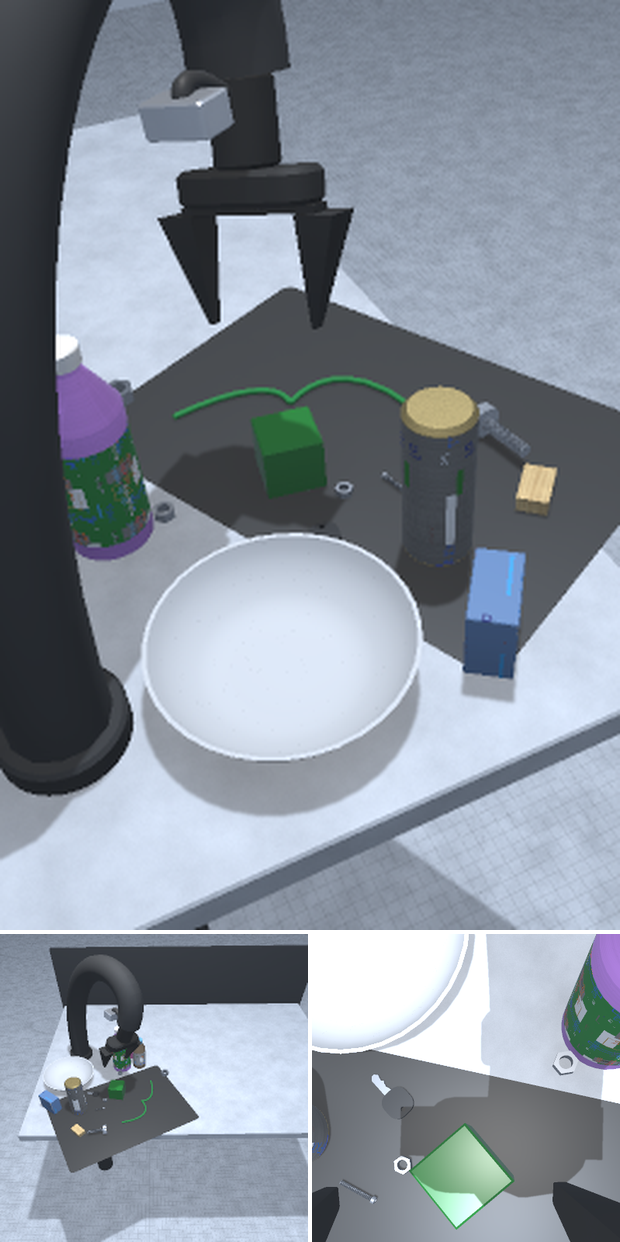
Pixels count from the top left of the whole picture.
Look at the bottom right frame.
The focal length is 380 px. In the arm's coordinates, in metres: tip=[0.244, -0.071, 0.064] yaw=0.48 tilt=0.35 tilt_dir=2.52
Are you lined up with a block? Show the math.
Block: pixel (462, 1175)
Spot straight below the gripper: (470, 1174)
Error right in the image ≈ -0.006 m
Error up in the image ≈ 0.000 m
Image right, in the arm's axes = (cos(yaw), sin(yaw)) = (cos(0.48), sin(0.48)) = (0.887, 0.462)
Image up, in the arm's axes = (-sin(yaw), cos(yaw)) = (-0.462, 0.887)
Move = error right * image right + error up * image up = -0.006 * (0.887, 0.462) + 0.000 * (-0.462, 0.887) = (-0.005, -0.003) m
Target = tip + move = (0.244, -0.071) + (-0.005, -0.003) = (0.239, -0.074) m
Distance to move = sqrt((-0.005)^2 + (-0.003)^2) = 0.006 m
Lined up (within 0.02 m)? 0.006 < 0.02, so yes
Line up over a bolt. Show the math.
Bolt: pixel (358, 1192)
Spot straight below the gripper: (470, 1174)
Error right in the image ≈ -0.095 m
Error up in the image ≈ -0.016 m
Image right, in the arm's axes = (cos(yaw), sin(yaw)) = (cos(0.48), sin(0.48)) = (0.887, 0.462)
Image up, in the arm's axes = (-sin(yaw), cos(yaw)) = (-0.462, 0.887)
Move = error right * image right + error up * image up = -0.095 * (0.887, 0.462) + (-0.016) * (-0.462, 0.887) = (-0.077, -0.058) m
Target = tip + move = (0.244, -0.071) + (-0.077, -0.058) = (0.167, -0.129) m
Distance to move = sqrt((-0.077)^2 + (-0.058)^2) = 0.096 m
Lined up before moving (within 0.02 m)? 0.096 >= 0.02, so no
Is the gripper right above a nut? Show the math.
Nut: pixel (398, 1167)
Spot straight below the gripper: (470, 1174)
Error right in the image ≈ -0.062 m
Error up in the image ≈ 0.003 m
Image right, in the arm's axes = (cos(yaw), sin(yaw)) = (cos(0.48), sin(0.48)) = (0.887, 0.462)
Image up, in the arm's axes = (-sin(yaw), cos(yaw)) = (-0.462, 0.887)
Move = error right * image right + error up * image up = -0.062 * (0.887, 0.462) + 0.003 * (-0.462, 0.887) = (-0.056, -0.026) m
Target = tip + move = (0.244, -0.071) + (-0.056, -0.026) = (0.188, -0.097) m
Distance to move = sqrt((-0.056)^2 + (-0.026)^2) = 0.062 m
Lined up (within 0.02 m)? 0.062 >= 0.02, so no
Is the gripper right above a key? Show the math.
Key: pixel (394, 1099)
Spot straight below the gripper: (470, 1174)
Error right in the image ≈ -0.065 m
Error up in the image ≈ 0.057 m
Image right, in the arm's axes = (cos(yaw), sin(yaw)) = (cos(0.48), sin(0.48)) = (0.887, 0.462)
Image up, in the arm's axes = (-sin(yaw), cos(yaw)) = (-0.462, 0.887)
Move = error right * image right + error up * image up = -0.065 * (0.887, 0.462) + 0.057 * (-0.462, 0.887) = (-0.084, 0.021) m
Target = tip + move = (0.244, -0.071) + (-0.084, 0.021) = (0.160, -0.050) m
Distance to move = sqrt((-0.084)^2 + 0.021^2) = 0.087 m
Lined up (within 0.02 m)? 0.087 >= 0.02, so no
